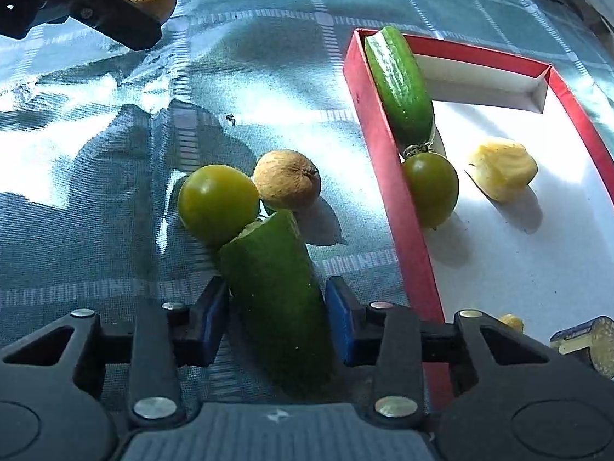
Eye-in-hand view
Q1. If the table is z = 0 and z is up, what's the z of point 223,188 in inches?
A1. 1.2 in

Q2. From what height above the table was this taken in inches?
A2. 6.6 in

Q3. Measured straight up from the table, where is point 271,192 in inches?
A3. 0.6 in

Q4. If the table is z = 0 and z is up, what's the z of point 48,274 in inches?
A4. 0.0 in

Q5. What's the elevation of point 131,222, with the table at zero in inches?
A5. 0.0 in

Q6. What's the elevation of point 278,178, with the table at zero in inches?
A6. 0.8 in

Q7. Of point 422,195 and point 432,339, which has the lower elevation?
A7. point 422,195

